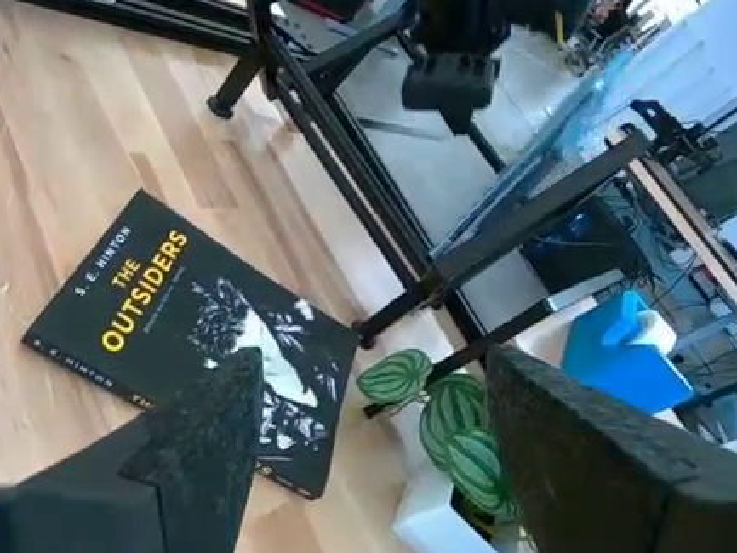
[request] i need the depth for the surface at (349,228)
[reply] 59.9 cm
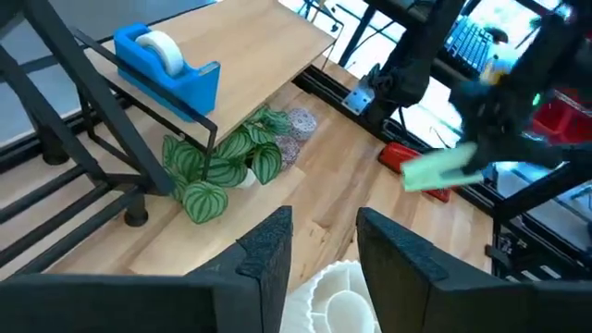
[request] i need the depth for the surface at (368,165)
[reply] 65.2 cm
